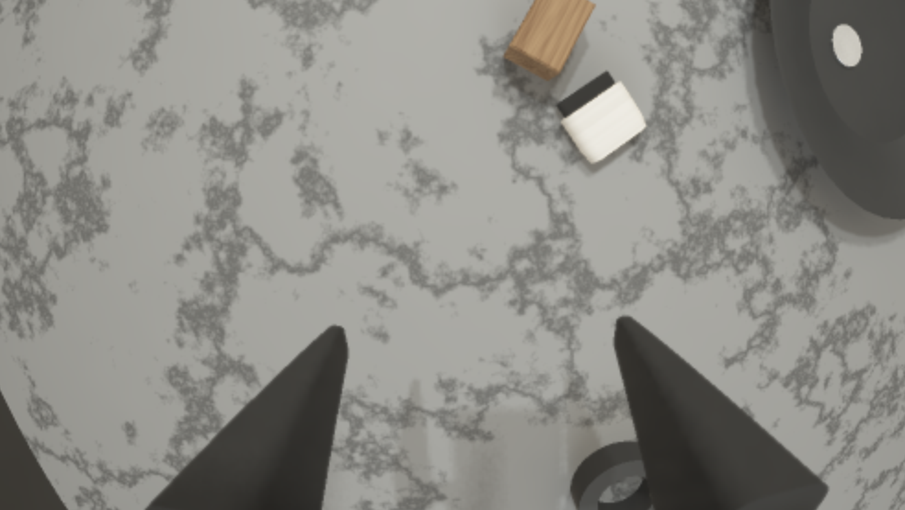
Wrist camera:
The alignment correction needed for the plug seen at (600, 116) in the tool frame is 5.3 cm to the right and 2.4 cm up.
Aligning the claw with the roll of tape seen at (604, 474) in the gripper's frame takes 6.1 cm to the right and 13.4 cm down.
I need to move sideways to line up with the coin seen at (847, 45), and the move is 20.2 cm to the right.
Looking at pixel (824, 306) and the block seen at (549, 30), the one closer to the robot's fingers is the block seen at (549, 30).
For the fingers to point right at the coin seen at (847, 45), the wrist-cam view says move up.
